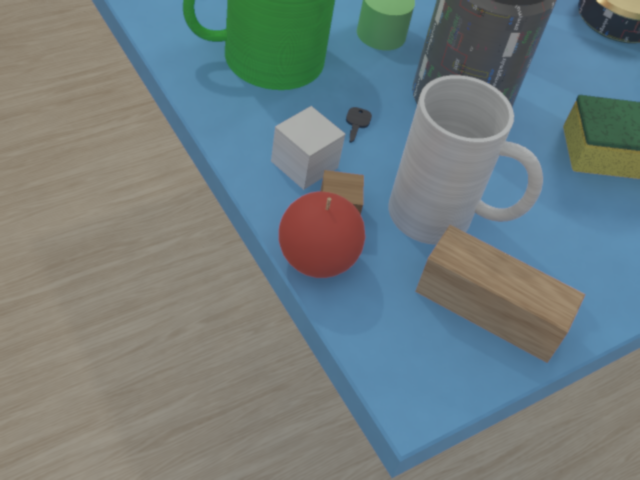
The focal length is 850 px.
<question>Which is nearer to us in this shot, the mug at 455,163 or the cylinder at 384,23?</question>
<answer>the mug</answer>
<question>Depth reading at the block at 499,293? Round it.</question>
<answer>roughly 0.56 m</answer>
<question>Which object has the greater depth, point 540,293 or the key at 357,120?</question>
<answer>the key at 357,120</answer>
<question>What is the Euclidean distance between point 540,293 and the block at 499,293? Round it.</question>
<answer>roughly 0.03 m</answer>
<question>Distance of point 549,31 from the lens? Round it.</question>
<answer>roughly 0.82 m</answer>
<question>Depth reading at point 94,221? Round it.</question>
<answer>roughly 1.66 m</answer>
